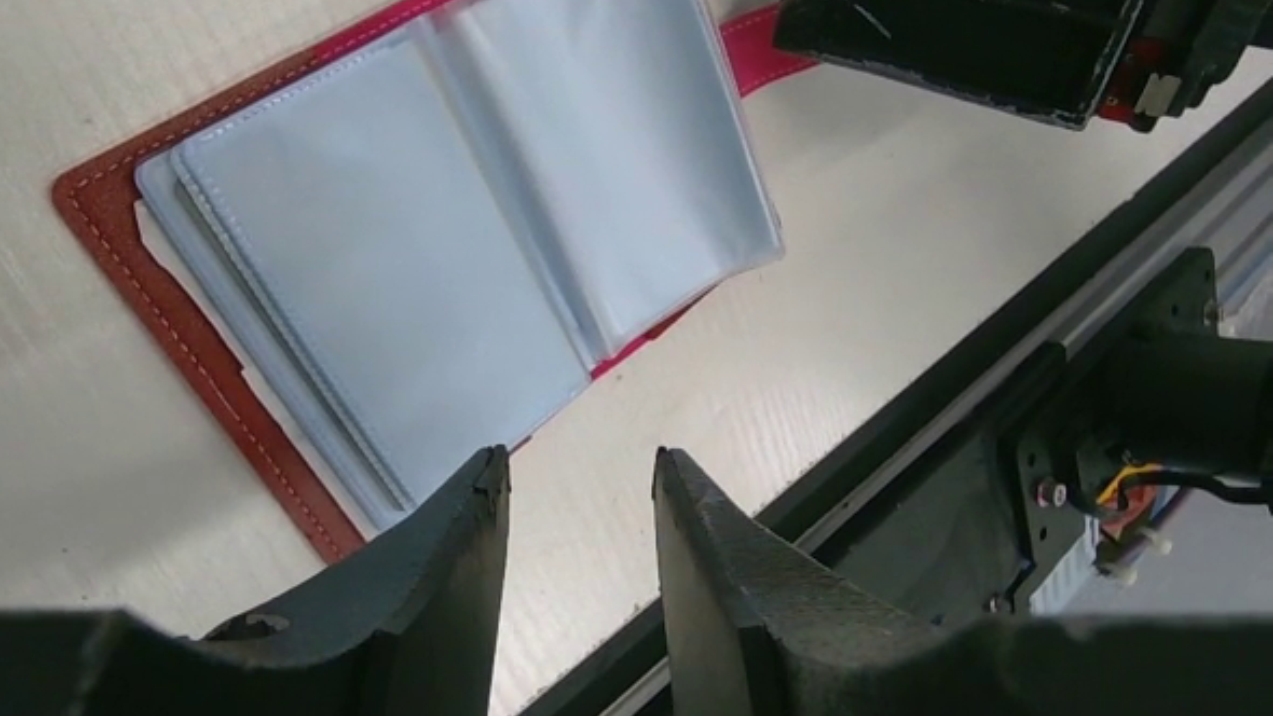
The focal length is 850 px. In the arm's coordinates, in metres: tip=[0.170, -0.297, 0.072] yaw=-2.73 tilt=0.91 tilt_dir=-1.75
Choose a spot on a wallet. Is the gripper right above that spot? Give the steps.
Wallet: at (389, 249)
Spot straight below the gripper: (439, 410)
Offset right in the image ≈ -0.010 m
Offset up in the image ≈ 0.036 m
Image right, in the arm's axes = (cos(yaw), sin(yaw)) = (cos(-2.73), sin(-2.73)) = (-0.916, -0.400)
Image up, in the arm's axes = (-sin(yaw), cos(yaw)) = (0.400, -0.916)
Move = offset right × image right + offset up × image up = -0.010 × (-0.916, -0.400) + 0.036 × (0.400, -0.916) = (0.024, -0.029) m
New position = tip + move = (0.170, -0.297) + (0.024, -0.029) = (0.194, -0.326) m
Distance to move = √(0.024² + (-0.029)²) = 0.038 m
Lined up (within 0.02 m)? 0.038 ≥ 0.02, so no
